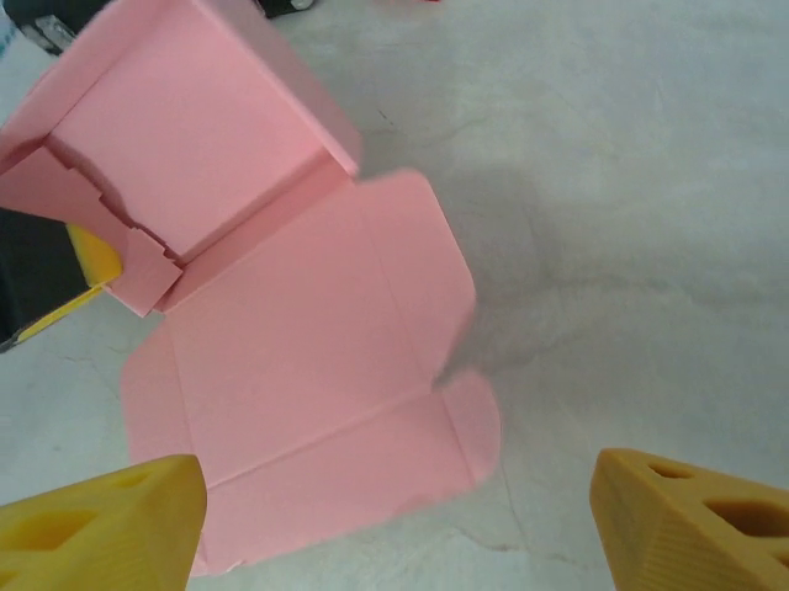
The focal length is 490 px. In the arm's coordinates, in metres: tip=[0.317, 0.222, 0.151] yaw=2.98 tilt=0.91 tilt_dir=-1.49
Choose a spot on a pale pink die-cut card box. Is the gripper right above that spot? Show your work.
Pale pink die-cut card box: at (311, 288)
Spot straight below the gripper: (489, 495)
Offset right in the picture ~ -0.066 m
Offset up in the picture ~ 0.089 m
Picture right, in the arm's axes = (cos(yaw), sin(yaw)) = (cos(2.98), sin(2.98)) = (-0.987, 0.161)
Picture up, in the arm's axes = (-sin(yaw), cos(yaw)) = (-0.161, -0.987)
Move = offset right * picture right + offset up * picture up = -0.066 * (-0.987, 0.161) + 0.089 * (-0.161, -0.987) = (0.051, -0.098) m
Goal = tip + move = (0.317, 0.222) + (0.051, -0.098) = (0.368, 0.124) m
Distance to move = sqrt(0.051**2 + (-0.098)**2) = 0.110 m
Lined up (within 0.02 m)? 0.110 >= 0.02, so no
